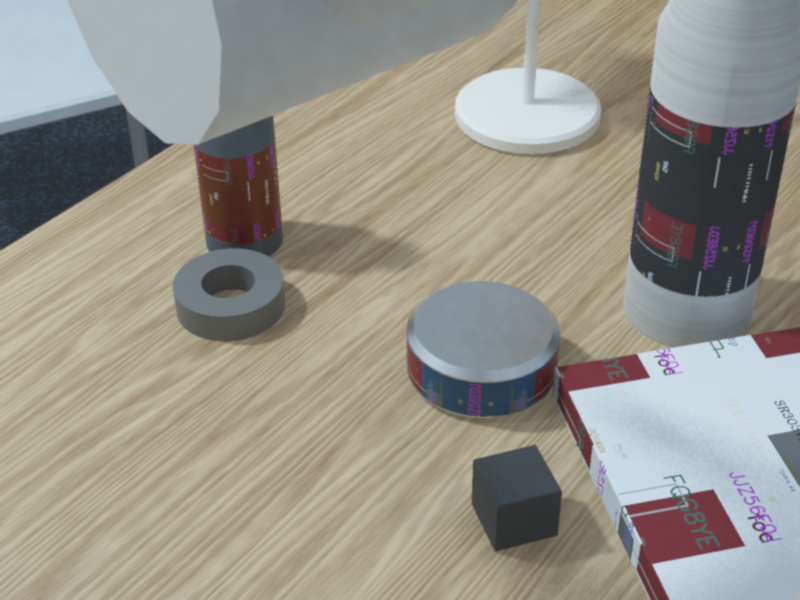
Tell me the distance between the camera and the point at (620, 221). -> 86.7cm
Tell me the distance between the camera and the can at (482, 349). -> 71.6cm
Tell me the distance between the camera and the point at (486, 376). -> 70.3cm
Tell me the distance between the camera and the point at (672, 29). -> 66.7cm
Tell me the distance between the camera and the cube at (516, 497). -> 63.4cm
